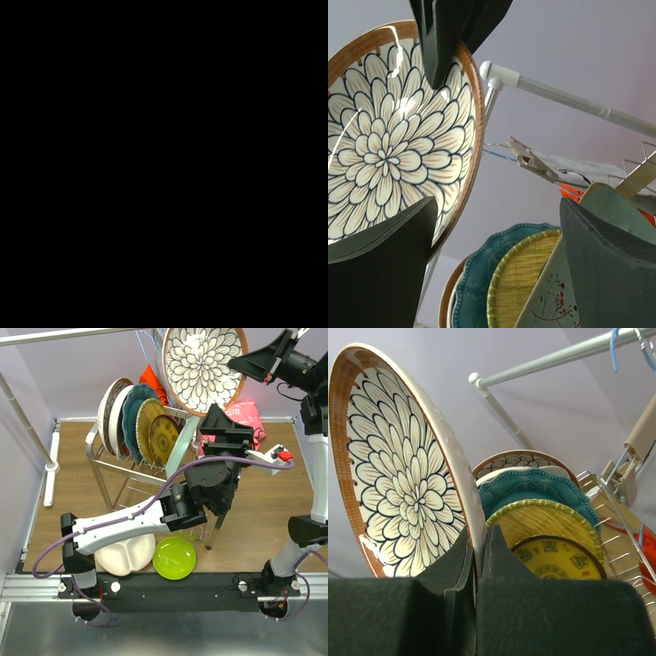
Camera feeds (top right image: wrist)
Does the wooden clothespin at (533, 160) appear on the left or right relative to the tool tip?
Right
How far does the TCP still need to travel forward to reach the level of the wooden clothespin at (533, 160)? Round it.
15 centimetres
